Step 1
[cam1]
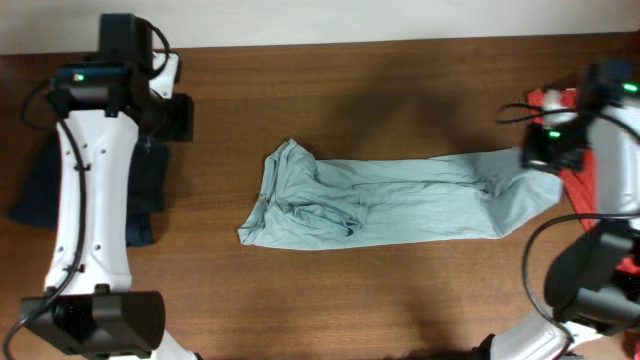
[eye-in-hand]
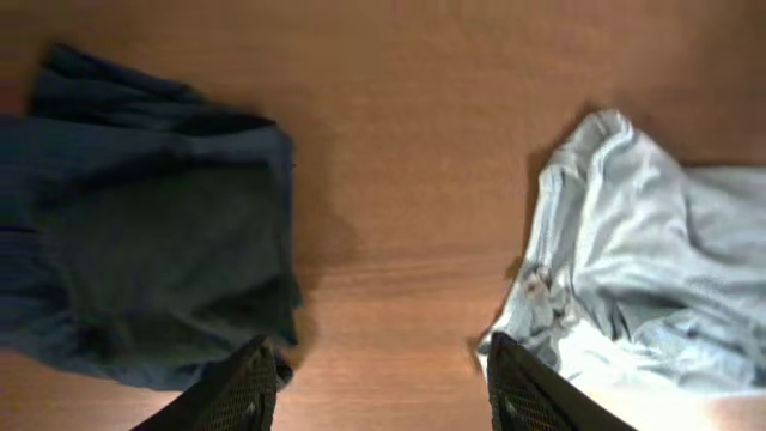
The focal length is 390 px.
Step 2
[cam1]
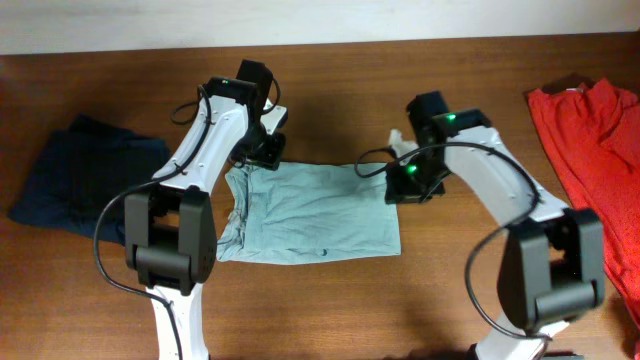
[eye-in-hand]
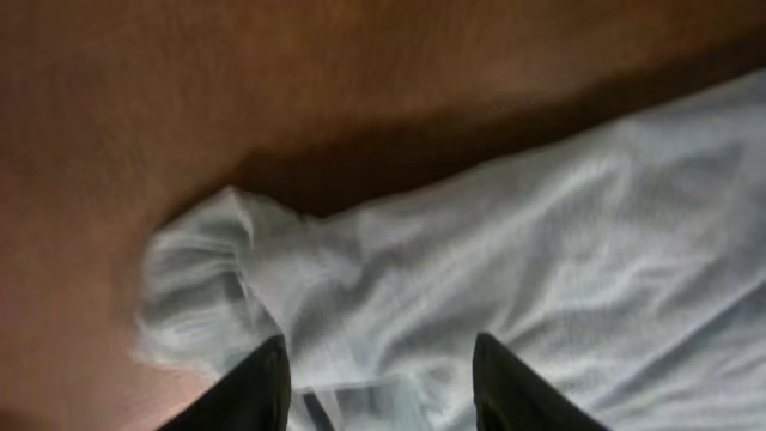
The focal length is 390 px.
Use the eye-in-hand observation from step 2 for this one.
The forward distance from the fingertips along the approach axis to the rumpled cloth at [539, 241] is 2.4 in.
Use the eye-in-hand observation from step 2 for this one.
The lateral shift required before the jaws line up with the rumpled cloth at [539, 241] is 2.4 in right.
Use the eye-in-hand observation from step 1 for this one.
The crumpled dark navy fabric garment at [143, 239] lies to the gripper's left.
